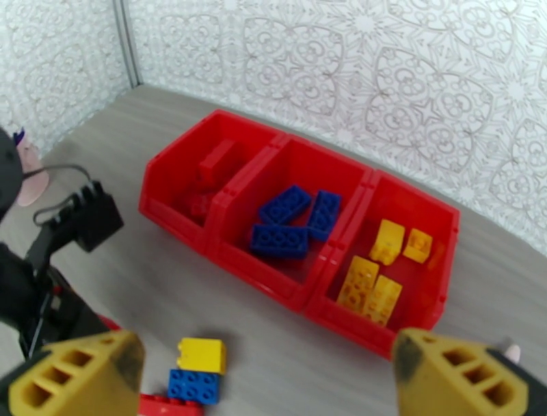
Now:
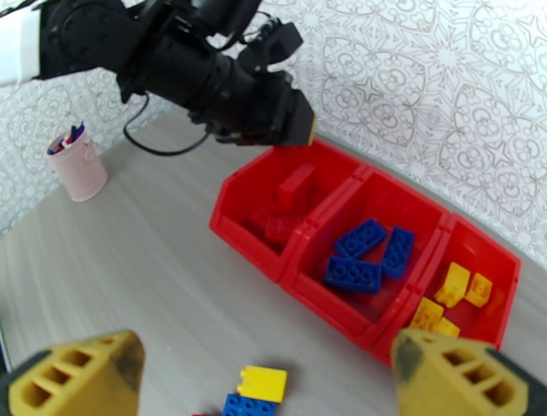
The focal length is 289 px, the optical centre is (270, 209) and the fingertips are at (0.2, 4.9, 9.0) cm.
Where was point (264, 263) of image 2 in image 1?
[191, 238]
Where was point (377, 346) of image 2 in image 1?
[309, 307]
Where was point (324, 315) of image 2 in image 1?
[251, 281]
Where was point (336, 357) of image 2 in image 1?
[272, 323]
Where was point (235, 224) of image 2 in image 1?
[162, 205]
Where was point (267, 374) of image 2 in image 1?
[203, 345]
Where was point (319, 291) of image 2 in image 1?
[247, 260]
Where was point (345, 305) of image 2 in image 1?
[274, 271]
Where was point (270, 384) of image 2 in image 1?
[207, 354]
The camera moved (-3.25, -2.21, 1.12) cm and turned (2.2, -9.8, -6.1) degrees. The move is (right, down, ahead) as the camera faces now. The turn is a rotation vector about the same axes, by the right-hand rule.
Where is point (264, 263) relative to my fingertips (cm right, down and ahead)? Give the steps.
Same point in image 1: (191, 238)
Lens distortion: small, but the point shifts too little to triangulate reliably
Depth ≈ 31.4 cm
Right of the camera = (x − centre x) × depth / focal length = (264 − 270) × 31.4 / 289 = -0.7 cm
Down from the camera = (y − centre y) × depth / focal length = (263 − 209) × 31.4 / 289 = 5.9 cm
From the fingertips = (right, down, depth) − fingertips = (-0.7, 5.9, 31.4) − (0.2, 4.9, 9.0) = (-0.9, 1.0, 22.4) cm
Between the fingers? no
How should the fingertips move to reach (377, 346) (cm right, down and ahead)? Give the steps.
Same point in image 1: (309, 307)
Lens distortion: too large to triangulate
Depth ≈ 23.5 cm
Right of the camera ≈ 10.2 cm
Down from the camera ≈ 13.0 cm
From the fingertips = (right, down, depth) − fingertips = (10.2, 13.0, 23.5) − (0.2, 4.9, 9.0) = (10.0, 8.1, 14.5) cm
Between the fingers? no
